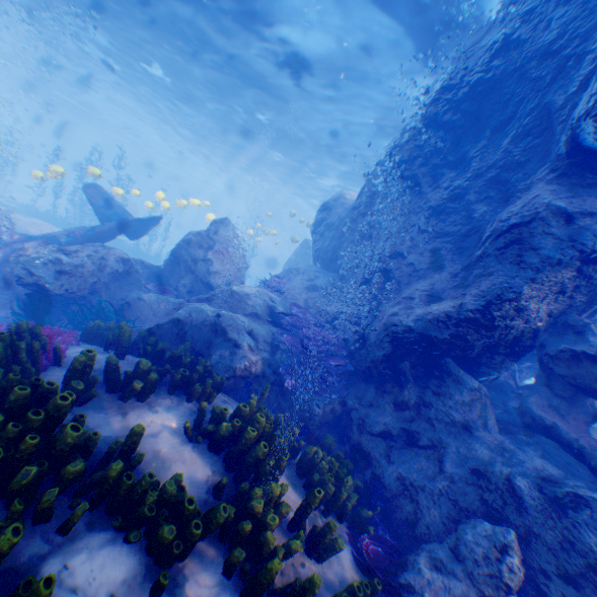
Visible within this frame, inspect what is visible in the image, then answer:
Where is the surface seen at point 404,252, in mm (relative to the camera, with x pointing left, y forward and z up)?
(-2974, 9093, 1276)

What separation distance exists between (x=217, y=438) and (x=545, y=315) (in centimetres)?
628

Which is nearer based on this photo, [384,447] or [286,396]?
[384,447]

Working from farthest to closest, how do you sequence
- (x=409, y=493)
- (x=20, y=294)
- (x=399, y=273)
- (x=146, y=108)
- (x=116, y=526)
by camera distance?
(x=146, y=108), (x=20, y=294), (x=399, y=273), (x=409, y=493), (x=116, y=526)

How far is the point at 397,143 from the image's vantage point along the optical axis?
1007 cm

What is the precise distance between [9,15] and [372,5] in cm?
2641

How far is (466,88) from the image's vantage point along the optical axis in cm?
826

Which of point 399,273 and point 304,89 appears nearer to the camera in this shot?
point 399,273

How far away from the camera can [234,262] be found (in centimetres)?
1210

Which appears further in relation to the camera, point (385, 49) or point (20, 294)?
point (385, 49)

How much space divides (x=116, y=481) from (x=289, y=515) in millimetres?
2376

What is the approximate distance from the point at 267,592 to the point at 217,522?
0.91m

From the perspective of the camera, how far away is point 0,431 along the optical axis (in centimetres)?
290

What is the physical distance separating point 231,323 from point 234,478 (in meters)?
3.75

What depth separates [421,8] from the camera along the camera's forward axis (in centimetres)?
944

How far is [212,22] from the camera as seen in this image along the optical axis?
13.8 metres

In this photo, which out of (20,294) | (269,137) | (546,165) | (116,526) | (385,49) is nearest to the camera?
(116,526)

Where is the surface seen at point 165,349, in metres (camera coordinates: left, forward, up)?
(2.67, 6.50, -1.02)

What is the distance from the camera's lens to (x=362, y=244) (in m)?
11.5

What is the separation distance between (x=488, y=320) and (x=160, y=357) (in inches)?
248

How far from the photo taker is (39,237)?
35.0ft

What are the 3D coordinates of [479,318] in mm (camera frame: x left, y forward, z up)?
(-3304, 5943, -368)

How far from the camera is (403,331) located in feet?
21.9
